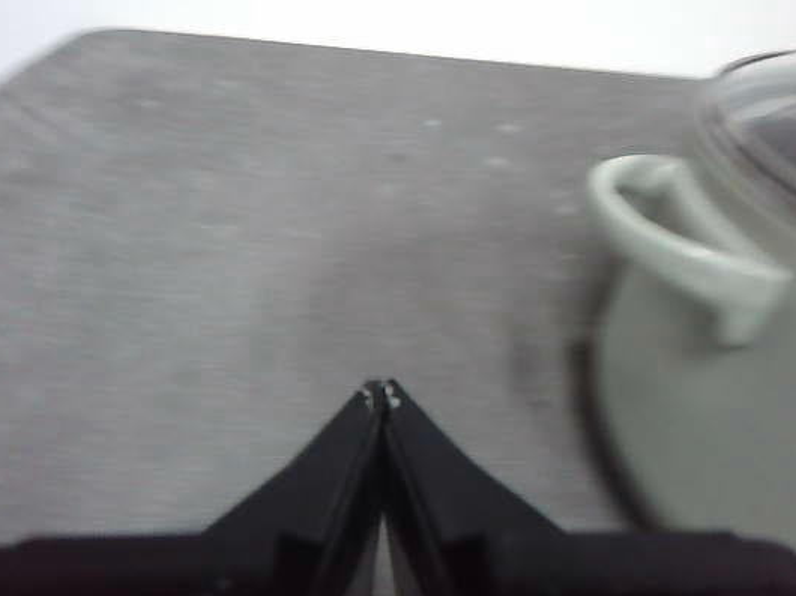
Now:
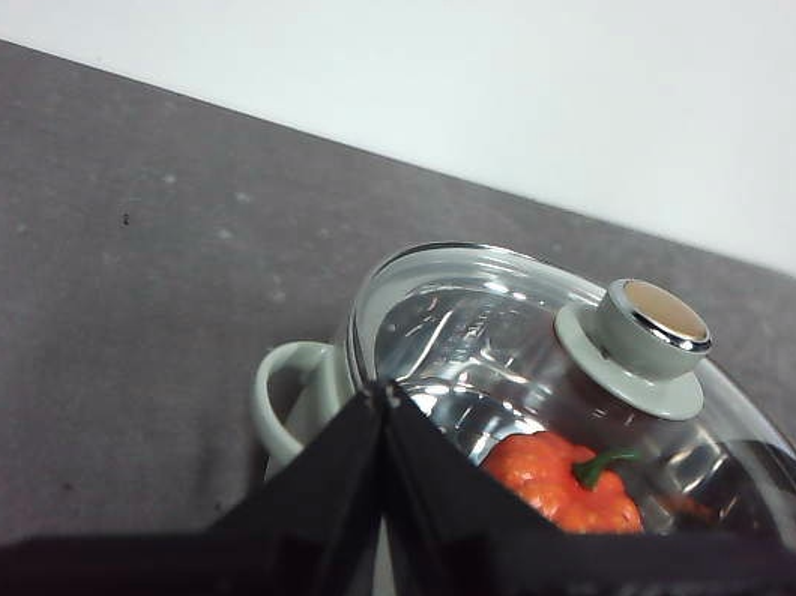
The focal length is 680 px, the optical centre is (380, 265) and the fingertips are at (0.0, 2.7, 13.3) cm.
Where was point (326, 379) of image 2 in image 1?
[684, 191]
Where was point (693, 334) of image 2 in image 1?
out of view
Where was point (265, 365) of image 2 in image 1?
[602, 176]
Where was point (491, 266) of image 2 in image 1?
out of view
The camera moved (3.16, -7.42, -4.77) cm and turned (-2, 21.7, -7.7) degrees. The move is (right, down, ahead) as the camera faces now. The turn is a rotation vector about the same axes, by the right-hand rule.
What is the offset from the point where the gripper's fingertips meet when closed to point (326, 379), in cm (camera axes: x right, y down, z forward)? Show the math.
Same point in image 1: (684, 191)
Lens distortion: small
Without the rotation = (684, 191) rotated by (2, -21.7, 7.7) degrees = (417, 196)
Shift in y = 196 - 379 = -183 px
Pixels from centre = 196 - 265 = -69 px
Depth = (focal length * move down - pixels from centre * move ahead) / shift = (680 * (-7.42) - (-69) * (-4.77)) / (-183) = (-5045.6 - 329.13) / (-183) = -5374.73 / (-183) = 29.4 cm
Right of the camera = (x - centre x) * depth / focal length = (326 - 380) * 29.4 / 680 = -2.3 cm
Down from the camera = (y - centre y) * depth / focal length = (379 - 265) * 29.4 / 680 = 4.9 cm
Offset = (right, down, depth) - fingertips = (-2.3, 4.9, 29.4) - (0.0, 2.7, 13.3) = (-2.3, 2.2, 16.1) cm
Would the fingertips close on that exact spot? no
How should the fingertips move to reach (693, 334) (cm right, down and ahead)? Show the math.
Same point in image 1: out of view, so can't triangulate
Depth by eye ~ 27.9 cm
Right of the camera = (x - centre x) * depth / focal length = (693 - 380) * 27.9 / 680 = 12.8 cm
Down from the camera = (y - centre y) * depth / focal length = (334 - 265) * 27.9 / 680 = 2.8 cm
Offset = (right, down, depth) - fingertips = (12.8, 2.8, 27.9) - (0.0, 2.7, 13.3) = (12.8, 0.1, 14.6) cm
Would the fingertips close on that exact spot? no
